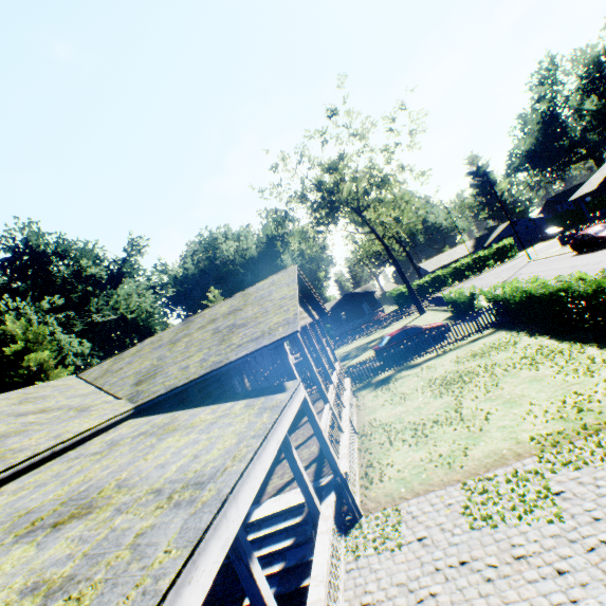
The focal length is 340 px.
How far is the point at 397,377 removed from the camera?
57.7 ft

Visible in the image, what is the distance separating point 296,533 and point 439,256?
247 feet

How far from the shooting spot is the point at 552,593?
4.49m

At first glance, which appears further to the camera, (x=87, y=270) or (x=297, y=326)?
(x=87, y=270)

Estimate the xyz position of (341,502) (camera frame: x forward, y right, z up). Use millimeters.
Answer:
(8610, 955, -5105)

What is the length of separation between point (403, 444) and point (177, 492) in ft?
28.1

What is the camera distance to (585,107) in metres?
61.9

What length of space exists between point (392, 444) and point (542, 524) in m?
5.18

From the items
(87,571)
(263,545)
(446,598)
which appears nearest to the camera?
(87,571)

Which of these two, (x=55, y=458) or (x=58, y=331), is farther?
(x=58, y=331)

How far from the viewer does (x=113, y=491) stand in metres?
3.59

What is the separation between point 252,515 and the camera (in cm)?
763

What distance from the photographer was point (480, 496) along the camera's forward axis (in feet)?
22.2

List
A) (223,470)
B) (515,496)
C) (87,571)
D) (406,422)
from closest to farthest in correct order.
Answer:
(87,571) → (223,470) → (515,496) → (406,422)

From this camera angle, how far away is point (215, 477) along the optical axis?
334 cm

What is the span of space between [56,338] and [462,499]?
1465 inches

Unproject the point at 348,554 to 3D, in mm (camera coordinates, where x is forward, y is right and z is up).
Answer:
(6681, 889, -4991)

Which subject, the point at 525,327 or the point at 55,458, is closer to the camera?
the point at 55,458

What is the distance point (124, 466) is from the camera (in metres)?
4.33

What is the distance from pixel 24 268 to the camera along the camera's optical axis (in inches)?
1571

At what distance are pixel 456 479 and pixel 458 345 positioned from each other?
12.1m

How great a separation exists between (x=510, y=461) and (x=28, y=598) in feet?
27.3

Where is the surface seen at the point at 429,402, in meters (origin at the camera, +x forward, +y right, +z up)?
(12.57, 4.63, -3.66)
